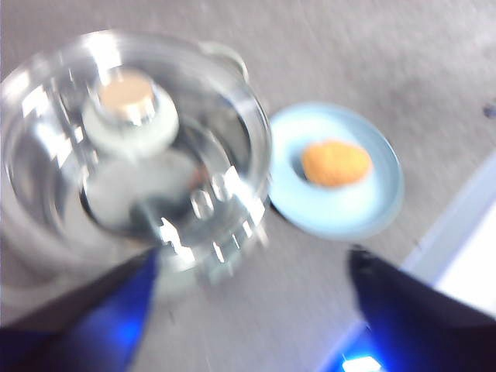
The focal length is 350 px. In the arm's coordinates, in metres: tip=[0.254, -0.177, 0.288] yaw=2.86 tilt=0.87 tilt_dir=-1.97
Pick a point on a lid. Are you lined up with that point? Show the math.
Lid: at (132, 155)
Going straight down, the gripper lands at: (218, 338)
Gap right in the image: about -0.082 m
Gap up in the image: about 0.118 m
Image right, in the arm's axes = (cos(yaw), sin(yaw)) = (cos(2.86), sin(2.86)) = (-0.961, 0.278)
Image up, in the arm's axes = (-sin(yaw), cos(yaw)) = (-0.278, -0.961)
Move = gap right * image right + gap up * image up = -0.082 * (-0.961, 0.278) + 0.118 * (-0.278, -0.961) = (0.046, -0.136) m
Target = tip + move = (0.254, -0.177) + (0.046, -0.136) = (0.300, -0.313) m
Distance to move = sqrt(0.046^2 + (-0.136)^2) = 0.144 m
Lined up (within 0.02 m)? 0.144 >= 0.02, so no
